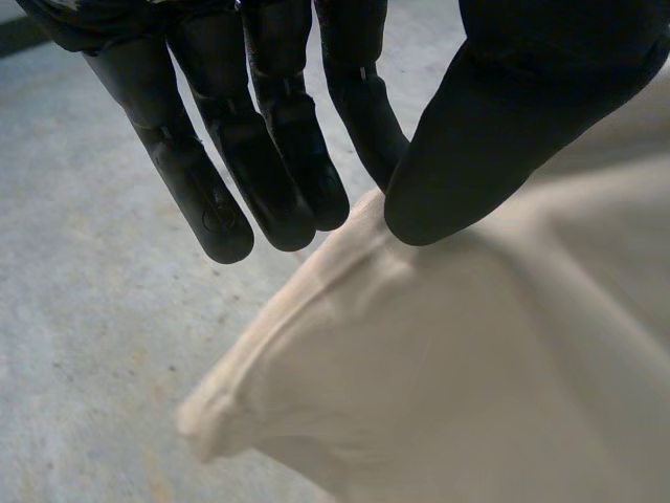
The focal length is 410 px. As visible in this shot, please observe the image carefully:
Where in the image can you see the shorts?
(449, 366)

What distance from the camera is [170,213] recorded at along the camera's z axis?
79.8 cm

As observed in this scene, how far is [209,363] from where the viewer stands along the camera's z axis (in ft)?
2.111

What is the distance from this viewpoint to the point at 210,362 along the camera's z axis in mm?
644
